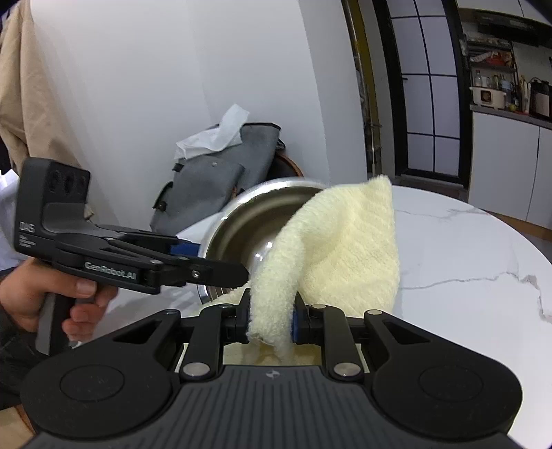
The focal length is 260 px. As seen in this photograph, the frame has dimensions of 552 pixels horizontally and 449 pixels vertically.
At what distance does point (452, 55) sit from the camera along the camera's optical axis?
131.4 cm

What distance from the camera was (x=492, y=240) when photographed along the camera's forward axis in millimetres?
239

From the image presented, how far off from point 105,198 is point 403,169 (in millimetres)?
2462

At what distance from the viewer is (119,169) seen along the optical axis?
75.2cm

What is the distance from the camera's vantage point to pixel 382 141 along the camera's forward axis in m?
2.182

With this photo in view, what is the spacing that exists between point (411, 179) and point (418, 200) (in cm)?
216.4

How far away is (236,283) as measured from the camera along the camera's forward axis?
0.639 feet

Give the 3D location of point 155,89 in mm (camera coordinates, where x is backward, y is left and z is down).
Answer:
(-705, 406, -497)

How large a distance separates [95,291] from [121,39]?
0.890m

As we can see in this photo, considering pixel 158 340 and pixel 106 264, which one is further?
pixel 106 264

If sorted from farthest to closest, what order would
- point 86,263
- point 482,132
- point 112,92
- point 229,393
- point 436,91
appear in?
point 436,91
point 482,132
point 112,92
point 86,263
point 229,393

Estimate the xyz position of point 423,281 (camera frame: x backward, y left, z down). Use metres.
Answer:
(-0.224, -0.152, 0.048)

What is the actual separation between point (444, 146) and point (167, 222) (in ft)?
7.575

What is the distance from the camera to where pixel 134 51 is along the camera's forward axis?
0.599 meters

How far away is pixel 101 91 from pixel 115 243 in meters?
0.811

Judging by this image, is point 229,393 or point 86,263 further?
point 86,263

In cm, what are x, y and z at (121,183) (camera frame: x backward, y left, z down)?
(-77.2, 53.4, -18.0)

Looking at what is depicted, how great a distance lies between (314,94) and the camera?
563 mm

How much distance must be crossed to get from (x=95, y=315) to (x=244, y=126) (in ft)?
2.036

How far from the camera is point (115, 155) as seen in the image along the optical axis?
723 millimetres

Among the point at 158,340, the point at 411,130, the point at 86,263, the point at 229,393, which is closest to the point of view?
the point at 229,393

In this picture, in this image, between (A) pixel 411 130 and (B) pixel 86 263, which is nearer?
(B) pixel 86 263

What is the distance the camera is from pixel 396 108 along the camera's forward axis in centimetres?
195.0
